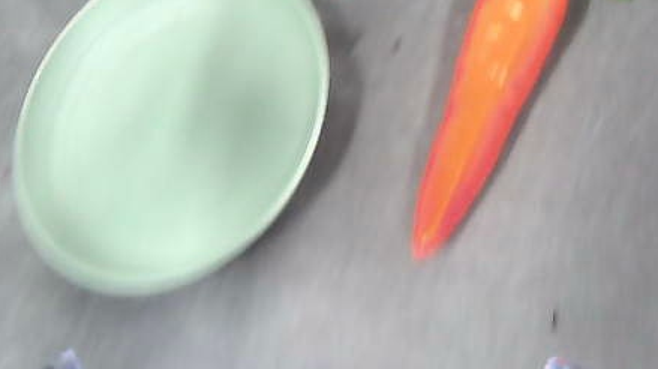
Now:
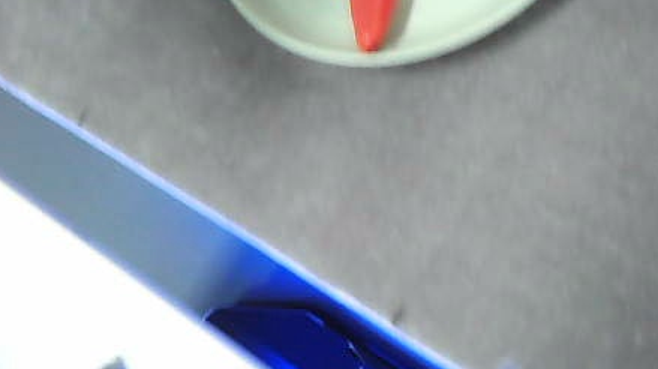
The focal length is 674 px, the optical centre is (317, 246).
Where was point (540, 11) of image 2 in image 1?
[316, 191]
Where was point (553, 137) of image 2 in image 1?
[355, 300]
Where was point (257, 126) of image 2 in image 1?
[104, 358]
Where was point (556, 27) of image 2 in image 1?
[332, 201]
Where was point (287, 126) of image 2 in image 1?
[130, 351]
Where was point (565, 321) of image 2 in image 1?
out of view
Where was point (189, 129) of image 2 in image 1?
out of view
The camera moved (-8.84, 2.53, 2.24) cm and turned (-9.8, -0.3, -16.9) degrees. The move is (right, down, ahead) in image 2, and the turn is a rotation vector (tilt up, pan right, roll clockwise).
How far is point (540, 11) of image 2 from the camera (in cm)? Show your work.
Same point in image 1: (316, 191)
Lens distortion: small
With the camera's turn undone = (316, 191) rotated by (9.8, 0.3, 16.9) degrees = (353, 77)
Shift in x = 353 - 540 = -187 px
Pixels from centre = 353 - 317 = 36 px
Depth = (focal length × move right - pixels from centre × move ahead) / shift = (674 × (-8.84) - 36 × 2.24) / (-187) = (-5958.16 - 80.64) / (-187) = -6038.8 / (-187) = 32.3 cm
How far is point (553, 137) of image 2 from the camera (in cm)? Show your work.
Same point in image 1: (355, 300)
Lens distortion: small
With the camera's turn undone = (355, 300) rotated by (9.8, 0.3, 16.9) degrees = (358, 195)
Shift in x = 358 - 553 = -195 px
Pixels from centre = 358 - 317 = 41 px
Depth = (focal length × move right - pixels from centre × move ahead) / shift = (674 × (-8.84) - 41 × 2.24) / (-195) = (-5958.16 - 91.84) / (-195) = -6050 / (-195) = 31.0 cm
